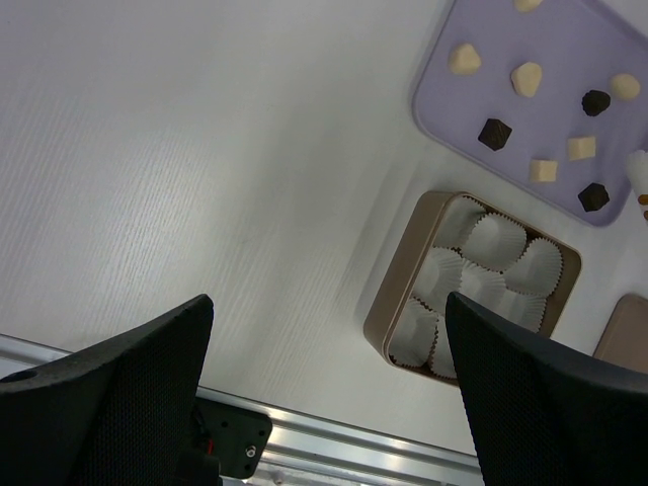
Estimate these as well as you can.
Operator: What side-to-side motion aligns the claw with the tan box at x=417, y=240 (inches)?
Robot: It comes to 3.5 inches right.
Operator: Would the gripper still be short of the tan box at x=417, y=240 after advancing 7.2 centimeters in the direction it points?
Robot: yep
